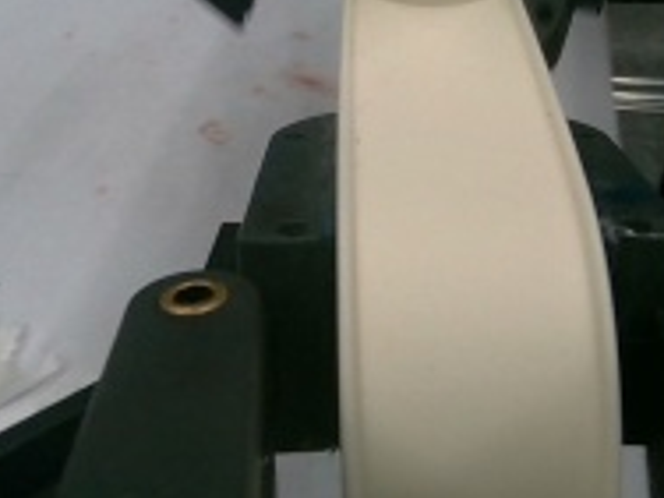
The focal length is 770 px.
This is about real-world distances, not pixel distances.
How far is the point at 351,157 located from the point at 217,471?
0.040m

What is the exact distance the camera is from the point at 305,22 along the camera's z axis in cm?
33.9

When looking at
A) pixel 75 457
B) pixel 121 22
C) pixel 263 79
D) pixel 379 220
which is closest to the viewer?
pixel 75 457

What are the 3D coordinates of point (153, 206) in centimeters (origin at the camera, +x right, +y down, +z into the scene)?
(-6.2, -1.5, 27.5)

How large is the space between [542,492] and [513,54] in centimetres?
5.4

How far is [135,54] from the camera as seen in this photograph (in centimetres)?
33.3

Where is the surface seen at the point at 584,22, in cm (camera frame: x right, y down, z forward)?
(11.0, -9.9, 32.3)

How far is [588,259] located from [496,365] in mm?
15

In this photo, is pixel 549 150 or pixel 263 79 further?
pixel 263 79

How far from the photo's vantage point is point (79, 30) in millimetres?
347

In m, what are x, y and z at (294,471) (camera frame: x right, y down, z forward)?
(-0.009, 0.059, 0.208)

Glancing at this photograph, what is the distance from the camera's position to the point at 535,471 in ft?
0.231

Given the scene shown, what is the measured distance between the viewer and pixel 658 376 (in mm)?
84

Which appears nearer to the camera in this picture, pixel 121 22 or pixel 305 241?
pixel 305 241

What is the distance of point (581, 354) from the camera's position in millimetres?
72

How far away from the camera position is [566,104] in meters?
0.291

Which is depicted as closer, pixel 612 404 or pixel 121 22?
pixel 612 404

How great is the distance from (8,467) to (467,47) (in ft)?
0.229

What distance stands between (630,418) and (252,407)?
4.7cm

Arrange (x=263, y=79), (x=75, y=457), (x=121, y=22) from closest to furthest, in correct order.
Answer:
(x=75, y=457) → (x=263, y=79) → (x=121, y=22)

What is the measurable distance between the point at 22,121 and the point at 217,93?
0.077m

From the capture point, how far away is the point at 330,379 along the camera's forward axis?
8.6cm

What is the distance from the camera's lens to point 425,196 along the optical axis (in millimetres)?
81
